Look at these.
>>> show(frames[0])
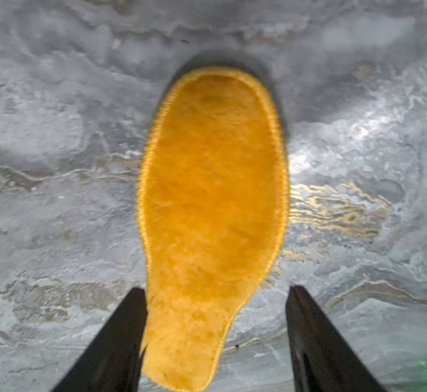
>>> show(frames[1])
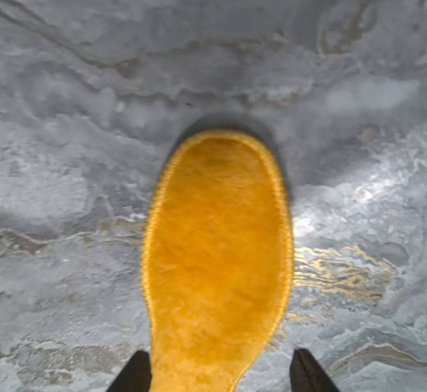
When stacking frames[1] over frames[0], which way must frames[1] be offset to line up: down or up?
up
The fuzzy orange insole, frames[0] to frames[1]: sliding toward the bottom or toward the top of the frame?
toward the bottom
